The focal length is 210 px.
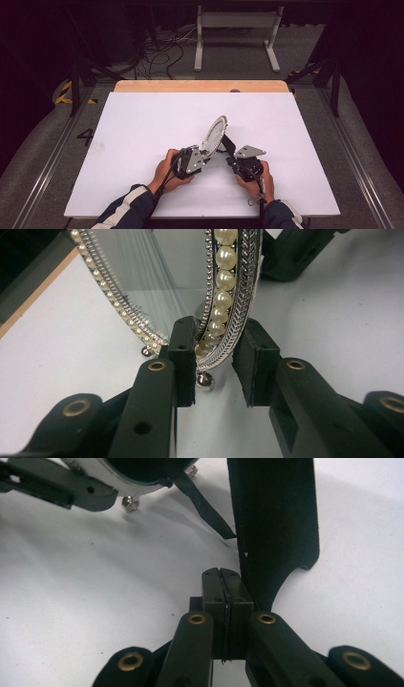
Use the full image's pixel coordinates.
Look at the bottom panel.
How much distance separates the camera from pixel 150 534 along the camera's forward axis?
14.4 cm

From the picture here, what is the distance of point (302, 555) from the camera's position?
11.1cm

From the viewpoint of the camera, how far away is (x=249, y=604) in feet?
0.229

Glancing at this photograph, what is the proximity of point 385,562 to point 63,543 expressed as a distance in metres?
0.214

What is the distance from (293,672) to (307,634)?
73 millimetres

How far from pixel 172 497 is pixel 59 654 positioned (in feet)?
0.416

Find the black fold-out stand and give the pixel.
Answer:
[274, 519]

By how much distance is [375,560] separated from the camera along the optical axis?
136 mm

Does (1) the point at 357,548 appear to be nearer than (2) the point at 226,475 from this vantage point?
Yes

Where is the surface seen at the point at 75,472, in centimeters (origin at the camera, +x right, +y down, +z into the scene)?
(-5.9, -4.7, 9.6)

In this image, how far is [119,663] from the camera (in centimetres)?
5.2

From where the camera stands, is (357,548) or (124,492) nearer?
(124,492)

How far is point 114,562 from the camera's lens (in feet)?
0.431

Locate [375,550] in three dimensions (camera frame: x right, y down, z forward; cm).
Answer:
(11.9, -1.4, 14.0)

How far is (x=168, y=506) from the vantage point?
6.26 inches

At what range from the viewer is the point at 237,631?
0.237 feet

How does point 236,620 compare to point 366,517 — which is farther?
point 366,517

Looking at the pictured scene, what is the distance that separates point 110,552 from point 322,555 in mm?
140
